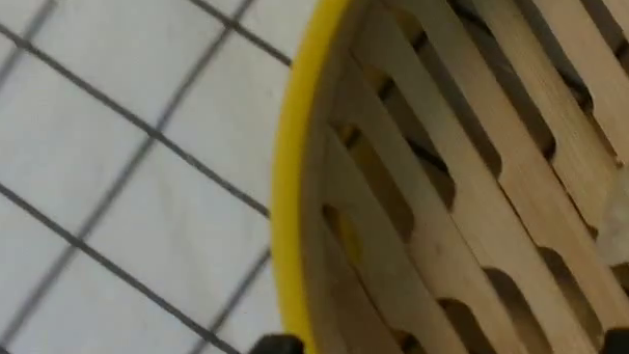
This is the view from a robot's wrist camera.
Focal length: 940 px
Could you estimate how far the spot at (290,241) is from the camera? Reply in plain English.

Looks like 8.6 inches.

depth of the spot at (315,235)
Reply in plain English.

About 9.0 inches.

Need depth of the spot at (546,135) from the camera. Reply in plain English.

9.5 inches.

Quick one: depth of the spot at (233,166)? Reply in plain English.

I'd estimate 10.9 inches.

